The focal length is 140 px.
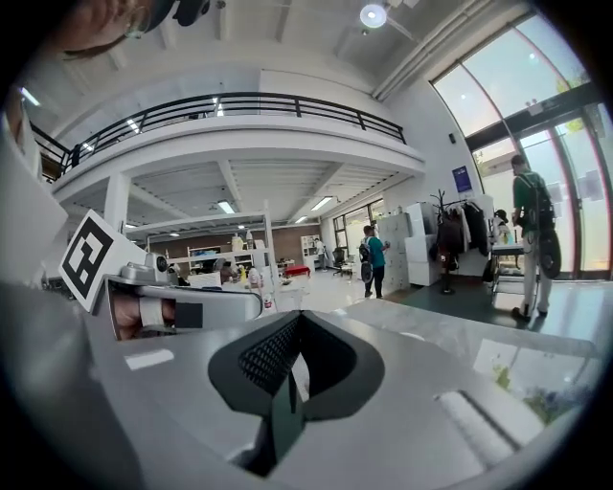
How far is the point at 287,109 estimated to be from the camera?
6.139 ft

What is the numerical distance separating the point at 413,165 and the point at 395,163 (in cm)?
63.3

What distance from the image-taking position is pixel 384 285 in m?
3.44

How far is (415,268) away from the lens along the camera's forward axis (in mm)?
2517

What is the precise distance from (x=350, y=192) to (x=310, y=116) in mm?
2749

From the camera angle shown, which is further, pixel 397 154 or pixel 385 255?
pixel 385 255

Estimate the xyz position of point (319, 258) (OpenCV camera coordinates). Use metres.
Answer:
(0.579, 0.663, 5.145)

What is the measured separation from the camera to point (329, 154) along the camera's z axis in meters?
1.85

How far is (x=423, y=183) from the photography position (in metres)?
2.51

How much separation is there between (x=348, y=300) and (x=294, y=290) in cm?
152.2

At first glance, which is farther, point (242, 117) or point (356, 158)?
point (356, 158)

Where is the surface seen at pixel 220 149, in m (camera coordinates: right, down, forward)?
(-0.962, -1.060, 1.397)

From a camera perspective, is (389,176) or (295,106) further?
(389,176)

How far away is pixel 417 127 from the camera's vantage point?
2.25 m

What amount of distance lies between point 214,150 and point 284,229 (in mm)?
3912

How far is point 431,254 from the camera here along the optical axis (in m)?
2.26

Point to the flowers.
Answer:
[557, 399]

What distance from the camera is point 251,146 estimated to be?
4.919ft
